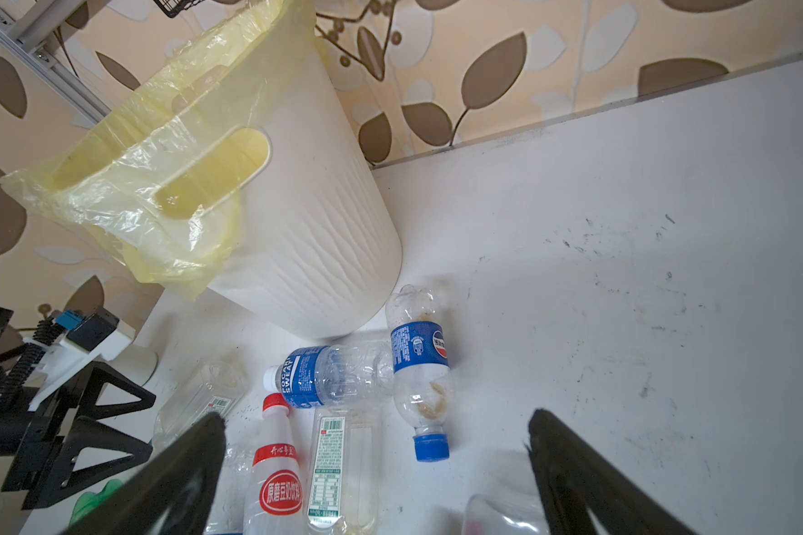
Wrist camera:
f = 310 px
Measured sideways from the fingers, the position of the loose yellow bag seen at (130, 178) is 157mm to the left.
To be in line with the blue-capped bottle seen at (420, 367), the fingertips should slide 42mm to the right.
The up/down offset of the loose yellow bag seen at (130, 178) from the tool axis, in the end effector's frame, is 43mm up.
